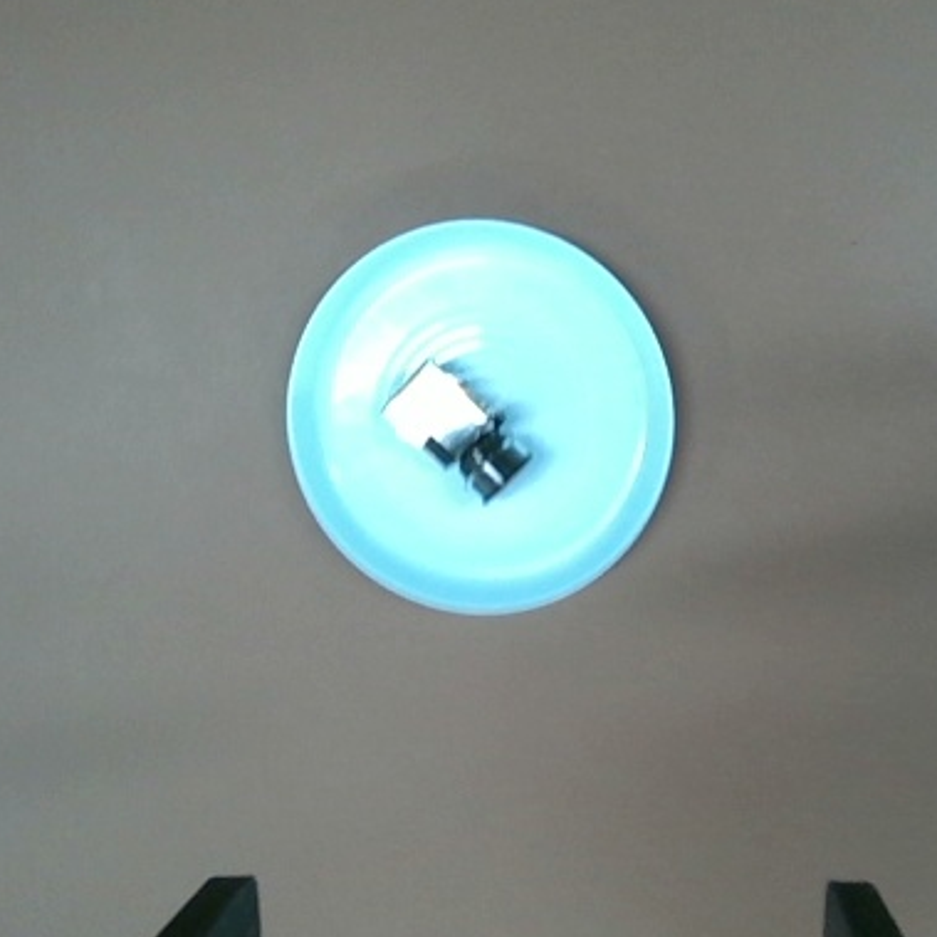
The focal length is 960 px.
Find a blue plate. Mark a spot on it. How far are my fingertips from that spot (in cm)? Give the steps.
Where the fingertips would meet: pixel (541, 934), depth: about 16.4 cm
Blue plate: pixel (490, 300), depth: about 45.2 cm
Ahead = object depth - fingertip depth = 45.2 - 16.4 = 28.8 cm
Right of the fingertips: about -4.2 cm
Down from the fingertips: about -19.0 cm
Distance = sqrt(ahead^2 + right^2 + down^2) = sqrt(28.8^2 + (-4.2)^2 + (-19.0)^2) = 34.8 cm
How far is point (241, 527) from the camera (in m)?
0.491
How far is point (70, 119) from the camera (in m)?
0.449
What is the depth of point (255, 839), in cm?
52.9
